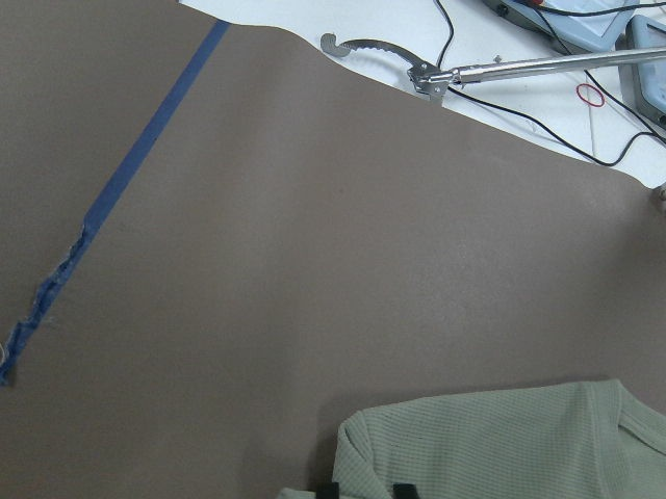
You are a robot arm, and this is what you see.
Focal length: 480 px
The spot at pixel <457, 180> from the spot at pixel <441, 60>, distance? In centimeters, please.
30.9 cm
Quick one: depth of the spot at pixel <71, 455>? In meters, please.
0.199 m
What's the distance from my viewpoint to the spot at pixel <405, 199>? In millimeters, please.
319 mm
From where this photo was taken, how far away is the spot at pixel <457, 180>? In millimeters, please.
341 mm
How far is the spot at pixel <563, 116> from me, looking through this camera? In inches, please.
23.5 in
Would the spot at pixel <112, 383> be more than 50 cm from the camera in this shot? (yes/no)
no
